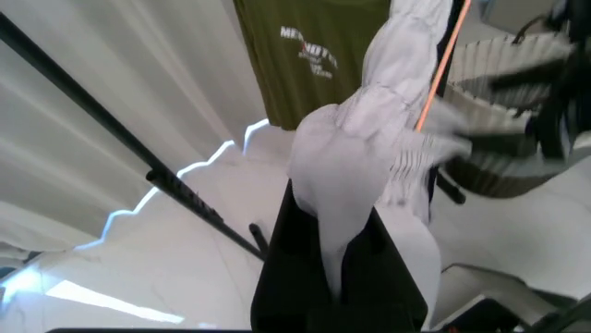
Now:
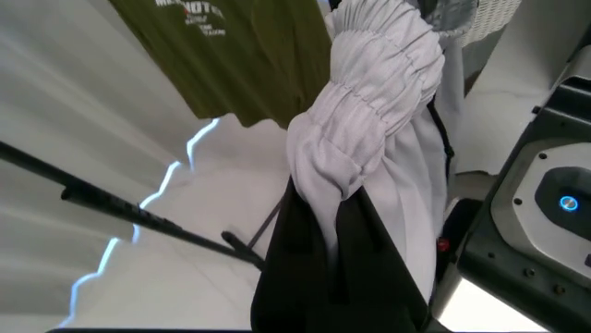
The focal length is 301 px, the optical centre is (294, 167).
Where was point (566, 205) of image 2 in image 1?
out of view
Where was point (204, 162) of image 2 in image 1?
[256, 150]
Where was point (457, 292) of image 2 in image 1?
out of view
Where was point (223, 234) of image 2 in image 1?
[251, 226]
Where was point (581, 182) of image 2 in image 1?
out of view
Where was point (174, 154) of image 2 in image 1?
[232, 134]
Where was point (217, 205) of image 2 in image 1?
[254, 196]
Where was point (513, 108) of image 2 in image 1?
[581, 222]
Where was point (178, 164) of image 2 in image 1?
[232, 143]
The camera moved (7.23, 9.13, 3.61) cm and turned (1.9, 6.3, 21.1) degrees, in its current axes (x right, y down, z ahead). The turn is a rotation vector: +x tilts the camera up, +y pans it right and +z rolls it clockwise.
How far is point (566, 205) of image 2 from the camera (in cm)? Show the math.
In image 1: out of view, so can't triangulate
Depth ≈ 31.1 cm
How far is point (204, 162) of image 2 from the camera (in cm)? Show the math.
In image 1: (256, 150)
Lens distortion: small
With the camera's turn undone = (256, 150) rotated by (-1.9, -6.3, -21.1) degrees = (221, 181)
Shift in y = 181 − 162 = 19 px
Pixels from centre = 181 − 167 = 14 px
Depth = (focal length × move down − pixels from centre × move ahead) ÷ shift = (301 × 9.13 − 14 × 3.61) ÷ 19 = (2748.13 − 50.54) ÷ 19 = 2697.59 ÷ 19 = 142.0 cm
